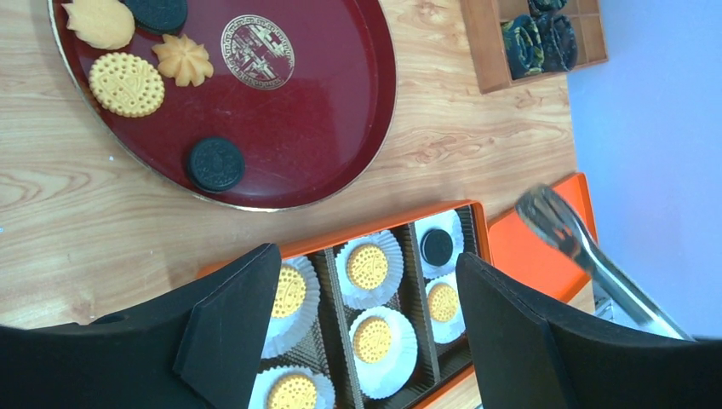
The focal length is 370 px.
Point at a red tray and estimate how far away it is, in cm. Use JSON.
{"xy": [306, 125], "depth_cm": 37.4}
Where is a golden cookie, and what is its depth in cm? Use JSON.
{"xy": [126, 81], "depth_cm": 27.4}
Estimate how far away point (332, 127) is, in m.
0.391
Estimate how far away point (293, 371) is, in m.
0.337
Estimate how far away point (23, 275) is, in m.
0.249
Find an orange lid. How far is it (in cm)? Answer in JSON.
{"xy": [540, 267], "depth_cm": 62.4}
